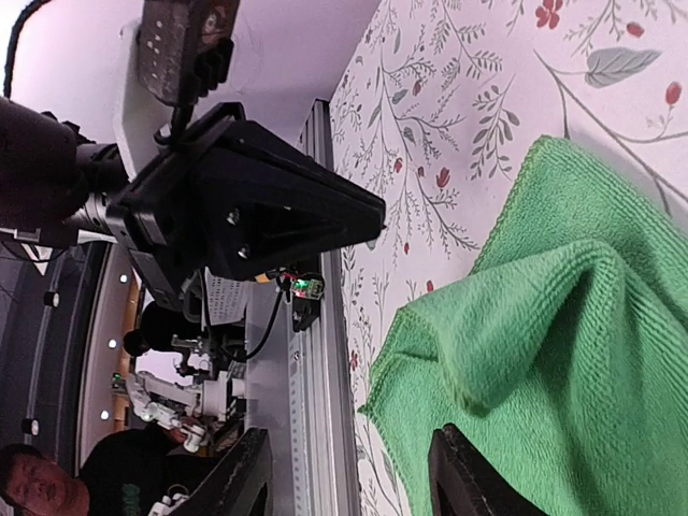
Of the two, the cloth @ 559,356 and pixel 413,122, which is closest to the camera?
the cloth @ 559,356

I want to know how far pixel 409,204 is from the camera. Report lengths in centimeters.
23 centimeters

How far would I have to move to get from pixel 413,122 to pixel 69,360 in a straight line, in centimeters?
519 centimeters

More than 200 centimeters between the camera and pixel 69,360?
yes

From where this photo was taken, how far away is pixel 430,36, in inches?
9 inches

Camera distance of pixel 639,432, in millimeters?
65 millimeters

